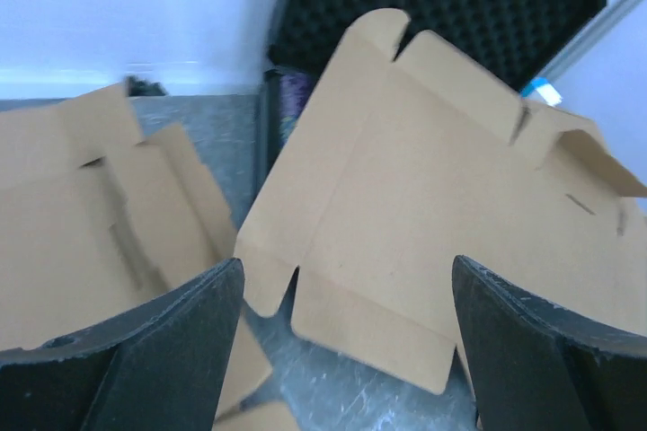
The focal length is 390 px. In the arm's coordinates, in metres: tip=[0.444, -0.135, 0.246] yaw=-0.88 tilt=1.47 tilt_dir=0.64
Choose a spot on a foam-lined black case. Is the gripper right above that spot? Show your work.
Foam-lined black case: pixel (510, 33)
Where the gripper would land: (252, 369)
Gap right in the picture ≈ 0.223 m
Gap up in the picture ≈ 0.351 m
Picture right, in the arm's axes = (cos(yaw), sin(yaw)) = (cos(-0.88), sin(-0.88)) = (0.637, -0.771)
Picture up, in the arm's axes = (-sin(yaw), cos(yaw)) = (0.771, 0.637)
Move = gap right × picture right + gap up × picture up = 0.223 × (0.637, -0.771) + 0.351 × (0.771, 0.637) = (0.413, 0.052) m
New position = tip + move = (0.444, -0.135) + (0.413, 0.052) = (0.857, -0.083) m
Distance to move = √(0.413² + 0.052²) = 0.416 m
Lined up (within 0.02 m)? 0.416 ≥ 0.02, so no
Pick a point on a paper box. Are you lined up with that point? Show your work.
Paper box: pixel (422, 156)
Where the gripper would land: (252, 369)
Gap right in the picture ≈ 0.149 m
Gap up in the picture ≈ 0.222 m
Picture right, in the arm's axes = (cos(yaw), sin(yaw)) = (cos(-0.88), sin(-0.88)) = (0.637, -0.771)
Picture up, in the arm's axes = (-sin(yaw), cos(yaw)) = (0.771, 0.637)
Move = gap right × picture right + gap up × picture up = 0.149 × (0.637, -0.771) + 0.222 × (0.771, 0.637) = (0.266, 0.027) m
New position = tip + move = (0.444, -0.135) + (0.266, 0.027) = (0.710, -0.108) m
Distance to move = √(0.266² + 0.027²) = 0.267 m
Lined up (within 0.02 m)? 0.267 ≥ 0.02, so no
